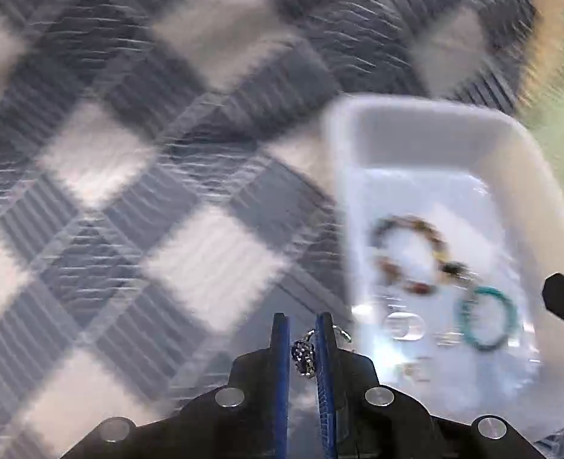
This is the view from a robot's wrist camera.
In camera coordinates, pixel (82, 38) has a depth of 8.4 inches.
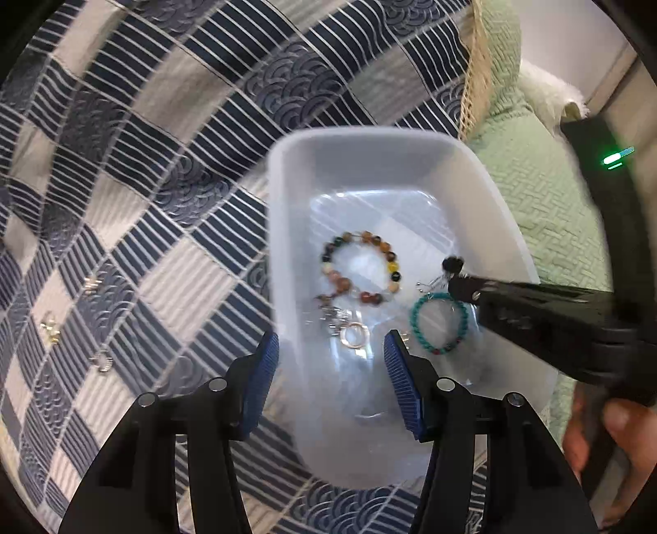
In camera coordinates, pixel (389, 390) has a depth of 7.5 inches.
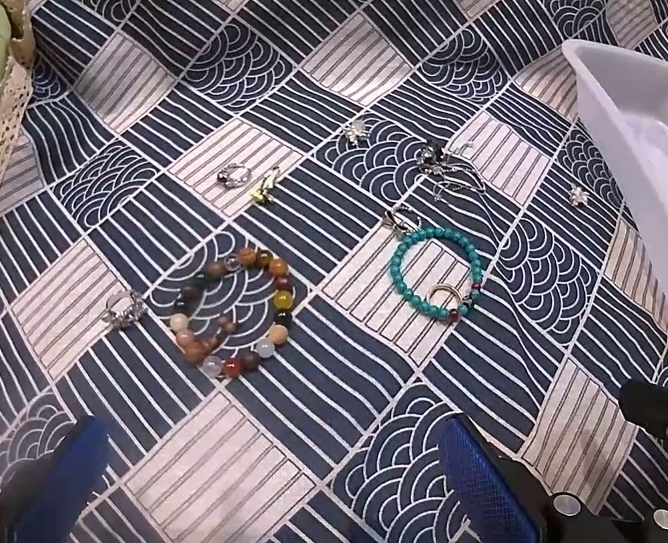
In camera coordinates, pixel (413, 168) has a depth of 11.1 inches.
